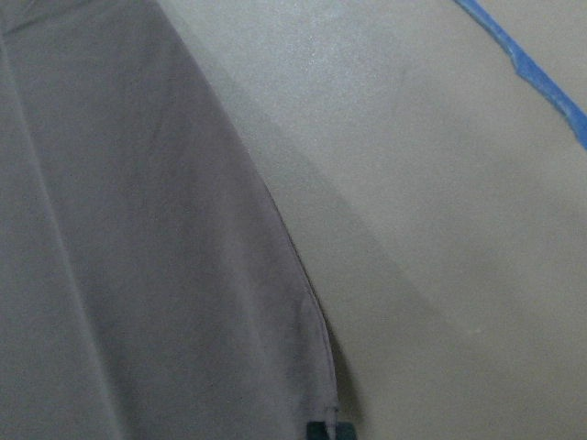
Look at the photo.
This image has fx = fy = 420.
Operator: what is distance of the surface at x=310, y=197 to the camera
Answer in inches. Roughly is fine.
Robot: 8
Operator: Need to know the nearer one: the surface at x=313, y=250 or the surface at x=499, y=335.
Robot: surface at x=499, y=335
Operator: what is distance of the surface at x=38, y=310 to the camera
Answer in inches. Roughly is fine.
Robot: 10
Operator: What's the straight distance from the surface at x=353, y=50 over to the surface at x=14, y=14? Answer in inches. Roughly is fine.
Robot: 10
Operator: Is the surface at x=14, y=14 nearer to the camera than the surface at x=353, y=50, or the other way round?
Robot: surface at x=353, y=50
